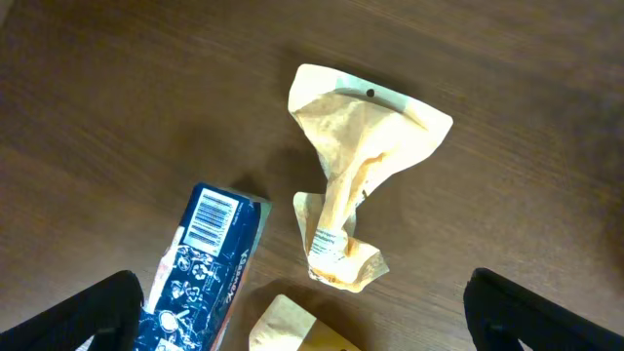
[request] Taking 0.8 m as the threshold, is the surface at <432, 75> beyond it from the camera?
(A) Yes (B) No
[reply] (B)
[request] Do you think the surface at <507, 316> or the surface at <542, 53> is closer to the camera?
(A) the surface at <542, 53> (B) the surface at <507, 316>
[reply] (B)
[request] How far back from the surface at <337, 249> is the surface at <56, 213> along the optical axis?
(A) 0.204 m (B) 0.079 m (C) 0.049 m (D) 0.127 m
[reply] (B)
[request] What is the depth value of the surface at <280, 184>?
(A) 0.319 m (B) 0.153 m (C) 0.073 m
[reply] (A)
[request] please estimate depth for the surface at <16, 331>
(A) 0.034 m (B) 0.019 m (C) 0.061 m
[reply] (C)
